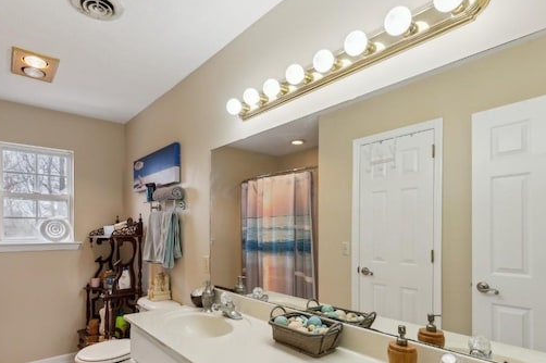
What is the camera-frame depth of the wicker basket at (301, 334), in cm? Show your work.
Edges: (268, 322), (338, 343)
Actual size across the line of sight ~ 26.6 cm
Size in the image = sqrt((338 - 268)**2 + (343 - 322)**2) = 73 px
Focal length ~ 320 px
Distance = focal length * actual size / size in the image = 320 * 26.6 / 73 = 116.6 cm
